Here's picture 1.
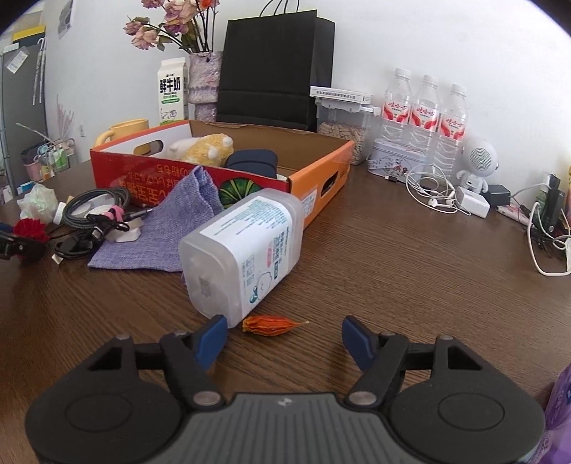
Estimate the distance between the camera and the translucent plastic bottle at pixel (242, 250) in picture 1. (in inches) 5.4 inches.
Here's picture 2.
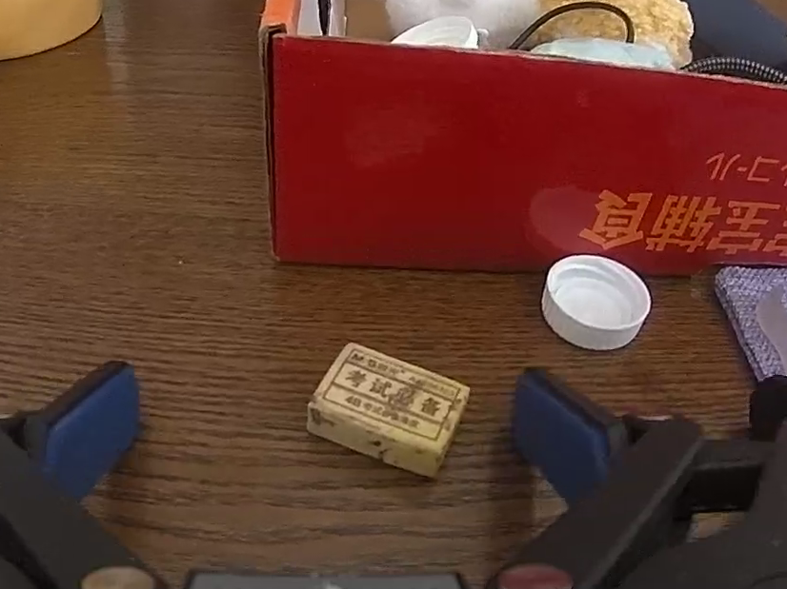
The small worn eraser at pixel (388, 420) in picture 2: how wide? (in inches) 1.3 inches.
